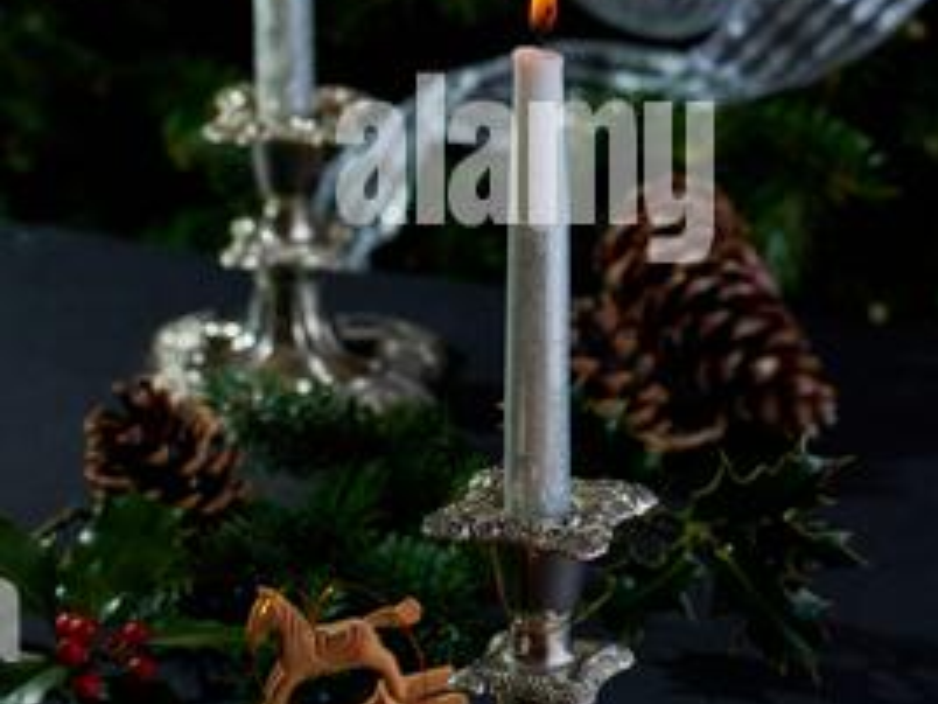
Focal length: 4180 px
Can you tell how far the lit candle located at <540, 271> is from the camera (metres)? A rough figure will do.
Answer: 1.2 meters
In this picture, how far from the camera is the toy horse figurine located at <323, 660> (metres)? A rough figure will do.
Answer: 1.3 meters
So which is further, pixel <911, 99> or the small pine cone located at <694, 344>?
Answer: pixel <911, 99>
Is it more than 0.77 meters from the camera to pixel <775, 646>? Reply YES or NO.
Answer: YES
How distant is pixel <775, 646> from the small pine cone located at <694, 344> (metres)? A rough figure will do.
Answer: 0.2 meters
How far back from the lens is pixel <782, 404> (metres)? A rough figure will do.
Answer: 1.5 meters
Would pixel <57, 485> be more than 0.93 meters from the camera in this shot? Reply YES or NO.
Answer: YES
